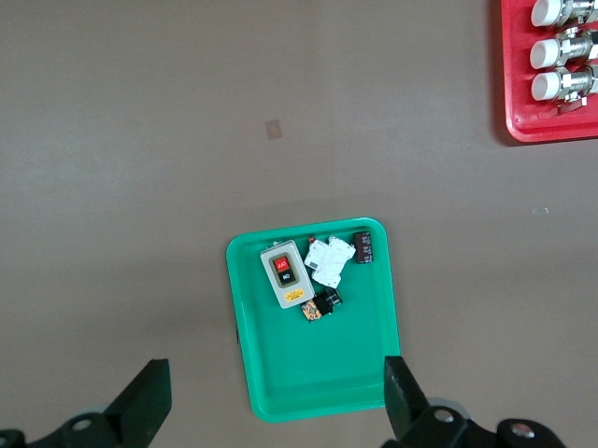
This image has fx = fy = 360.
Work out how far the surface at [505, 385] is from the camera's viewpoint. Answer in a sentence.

From the viewpoint of this photo, the surface at [505, 385] is 652 mm away.

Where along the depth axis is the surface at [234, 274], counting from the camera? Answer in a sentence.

The camera sees the surface at [234, 274] at a depth of 591 mm.

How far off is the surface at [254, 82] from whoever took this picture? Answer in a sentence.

In camera coordinates, the surface at [254, 82] has a depth of 581 mm.

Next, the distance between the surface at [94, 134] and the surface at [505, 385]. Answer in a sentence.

The segment joining the surface at [94, 134] and the surface at [505, 385] has a length of 836 mm.

